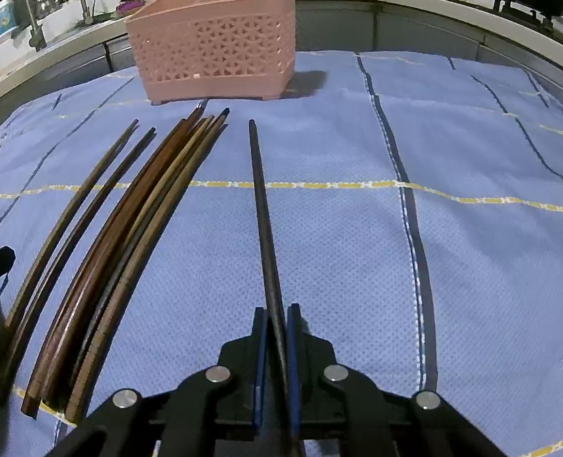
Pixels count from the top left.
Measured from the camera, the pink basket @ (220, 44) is 23.0 centimetres away.
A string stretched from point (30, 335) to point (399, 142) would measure 27.9 centimetres.
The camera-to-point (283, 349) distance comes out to 11.5 centimetres.
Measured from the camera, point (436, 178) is 17.7 centimetres away.
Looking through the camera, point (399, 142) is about 20.4 centimetres away.
